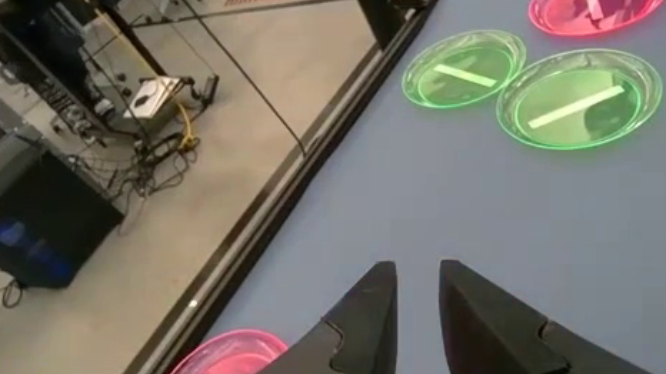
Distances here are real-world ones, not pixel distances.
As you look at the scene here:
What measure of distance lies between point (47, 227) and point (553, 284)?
7.696 feet

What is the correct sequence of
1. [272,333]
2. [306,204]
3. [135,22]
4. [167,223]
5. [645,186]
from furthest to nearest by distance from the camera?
[135,22] → [167,223] → [306,204] → [272,333] → [645,186]

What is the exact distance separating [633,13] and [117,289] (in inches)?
82.14

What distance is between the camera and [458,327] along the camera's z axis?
0.277 ft

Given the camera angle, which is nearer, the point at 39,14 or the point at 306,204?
the point at 306,204

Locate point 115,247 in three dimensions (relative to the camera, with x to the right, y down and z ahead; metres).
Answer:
(-1.029, 0.291, 2.270)

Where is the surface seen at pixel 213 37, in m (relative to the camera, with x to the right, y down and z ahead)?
(-0.878, -1.108, 3.569)

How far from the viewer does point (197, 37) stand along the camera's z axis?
3737 millimetres

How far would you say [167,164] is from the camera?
2.596m

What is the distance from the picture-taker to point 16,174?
208.0cm

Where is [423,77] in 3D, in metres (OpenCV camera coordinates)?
(0.122, -0.146, 0.618)

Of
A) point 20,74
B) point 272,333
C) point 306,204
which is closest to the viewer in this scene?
point 272,333

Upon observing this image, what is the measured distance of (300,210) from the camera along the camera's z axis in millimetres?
543

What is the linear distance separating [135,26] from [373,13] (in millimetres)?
3311

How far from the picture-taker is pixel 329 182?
555 mm

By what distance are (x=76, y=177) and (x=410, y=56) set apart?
80.77 inches

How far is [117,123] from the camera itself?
2.863 meters

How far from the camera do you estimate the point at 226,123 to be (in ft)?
8.626

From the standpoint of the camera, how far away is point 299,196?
0.558 m

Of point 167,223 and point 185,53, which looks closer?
point 167,223

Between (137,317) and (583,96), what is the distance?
1837 millimetres

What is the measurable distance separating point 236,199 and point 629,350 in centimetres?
193.0

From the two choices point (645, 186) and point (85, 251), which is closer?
point (645, 186)
